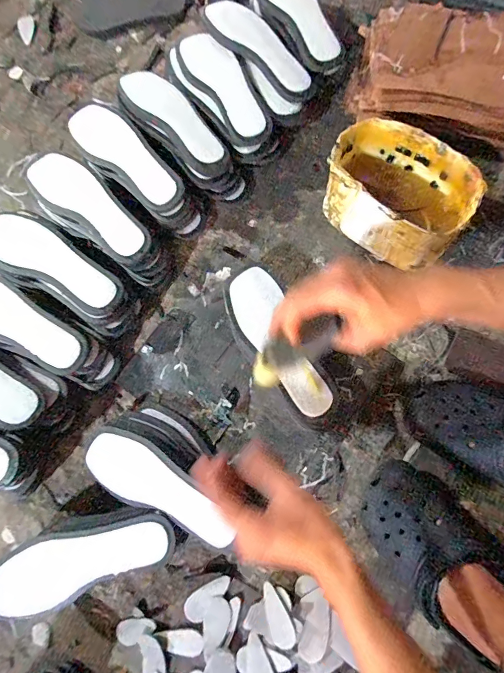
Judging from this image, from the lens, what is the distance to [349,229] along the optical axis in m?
0.576

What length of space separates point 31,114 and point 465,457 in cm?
94.6

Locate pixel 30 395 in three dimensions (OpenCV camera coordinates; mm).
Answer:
(-296, 79, 514)

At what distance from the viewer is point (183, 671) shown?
0.499m

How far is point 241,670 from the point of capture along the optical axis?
479 millimetres

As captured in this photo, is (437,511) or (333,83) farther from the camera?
(333,83)

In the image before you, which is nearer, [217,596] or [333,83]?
[217,596]

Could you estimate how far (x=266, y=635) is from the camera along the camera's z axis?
0.480 metres

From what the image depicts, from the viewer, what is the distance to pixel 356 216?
538mm

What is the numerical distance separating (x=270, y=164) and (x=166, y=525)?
562mm

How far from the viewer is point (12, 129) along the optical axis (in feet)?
2.390

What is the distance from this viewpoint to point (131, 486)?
1.593 feet

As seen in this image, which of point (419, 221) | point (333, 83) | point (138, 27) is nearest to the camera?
point (419, 221)

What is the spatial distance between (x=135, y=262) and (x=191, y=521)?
35.9cm

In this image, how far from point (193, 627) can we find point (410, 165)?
70.2cm

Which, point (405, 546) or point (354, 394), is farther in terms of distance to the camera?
point (354, 394)

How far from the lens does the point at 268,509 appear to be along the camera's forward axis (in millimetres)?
348

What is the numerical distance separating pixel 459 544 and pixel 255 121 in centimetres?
62.4

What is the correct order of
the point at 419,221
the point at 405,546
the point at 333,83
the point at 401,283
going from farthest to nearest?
the point at 333,83
the point at 419,221
the point at 405,546
the point at 401,283

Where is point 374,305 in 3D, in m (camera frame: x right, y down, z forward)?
(0.107, -0.027, 0.335)

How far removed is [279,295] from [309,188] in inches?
9.13

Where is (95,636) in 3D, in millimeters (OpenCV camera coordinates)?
(-224, 428, 548)

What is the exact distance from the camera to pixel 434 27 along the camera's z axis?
0.580m
